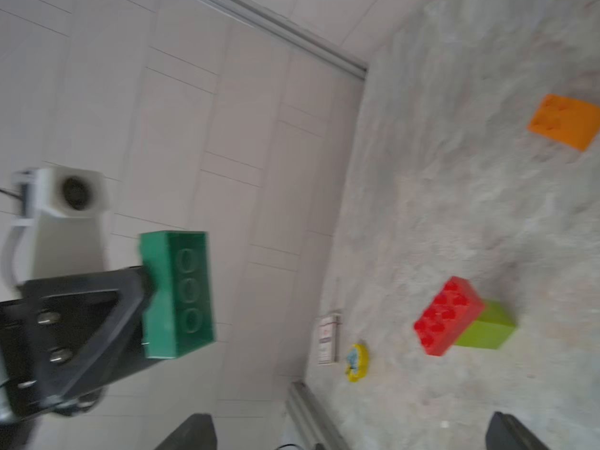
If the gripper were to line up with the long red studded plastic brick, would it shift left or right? Right.
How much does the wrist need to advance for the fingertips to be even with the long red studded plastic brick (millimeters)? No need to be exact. 167 mm.
